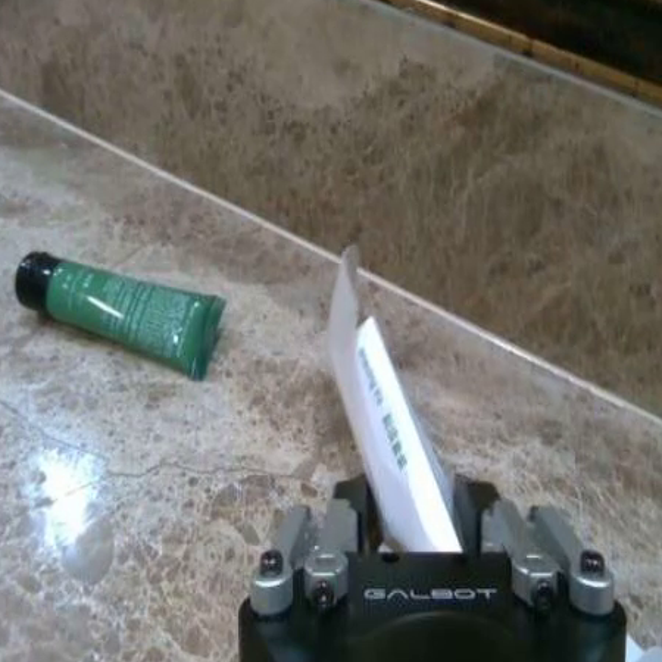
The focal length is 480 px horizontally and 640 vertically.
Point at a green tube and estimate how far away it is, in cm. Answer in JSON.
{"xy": [121, 308], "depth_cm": 24.7}
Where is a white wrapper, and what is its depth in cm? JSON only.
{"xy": [383, 422], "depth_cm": 19.1}
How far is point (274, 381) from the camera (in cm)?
25.8
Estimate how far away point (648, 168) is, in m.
0.226
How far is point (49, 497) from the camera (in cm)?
20.5
